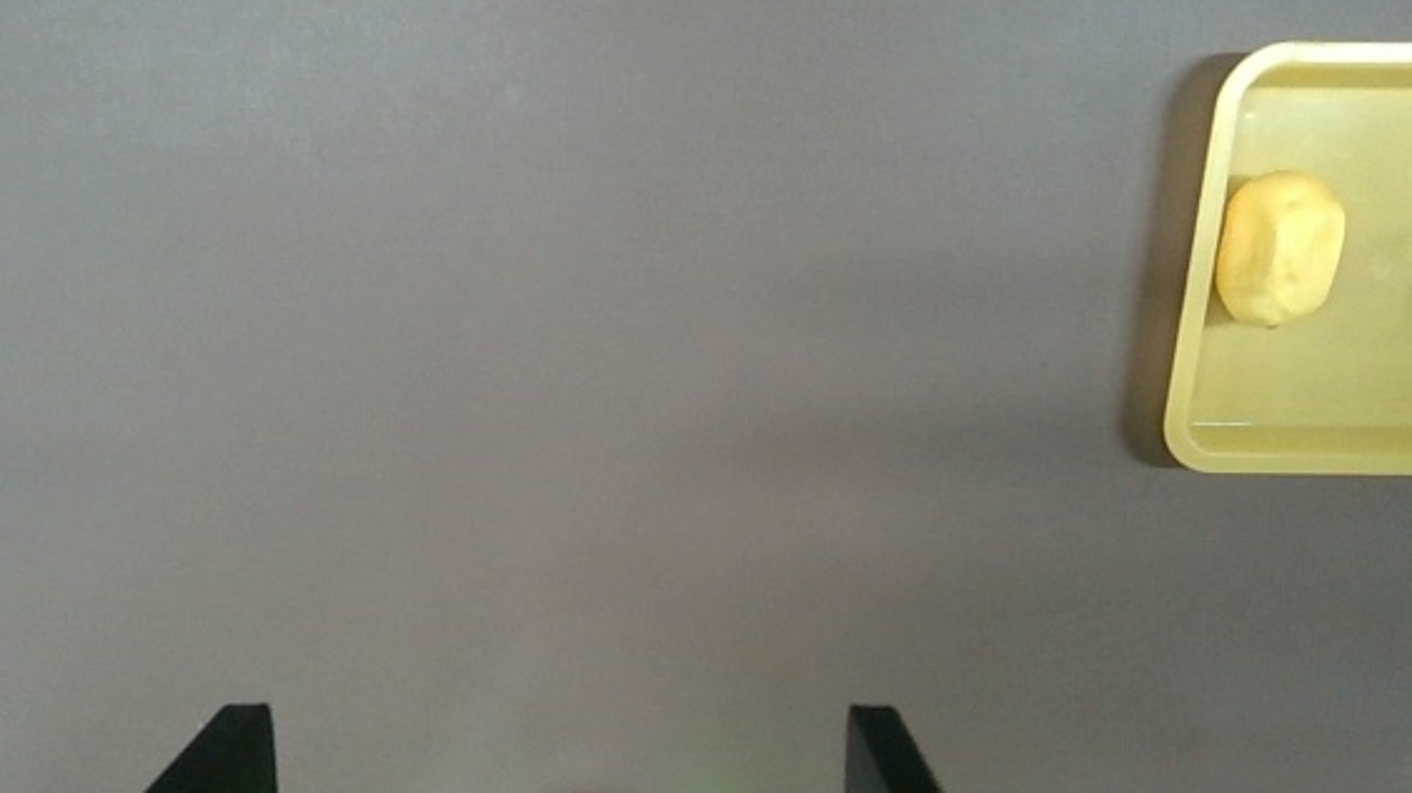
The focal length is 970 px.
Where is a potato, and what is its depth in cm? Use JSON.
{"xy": [1283, 248], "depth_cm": 56.5}
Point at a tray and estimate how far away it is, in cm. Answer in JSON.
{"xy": [1197, 451], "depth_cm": 61.5}
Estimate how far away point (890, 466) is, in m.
0.640
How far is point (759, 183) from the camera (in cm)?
59.9
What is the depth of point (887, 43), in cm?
57.7
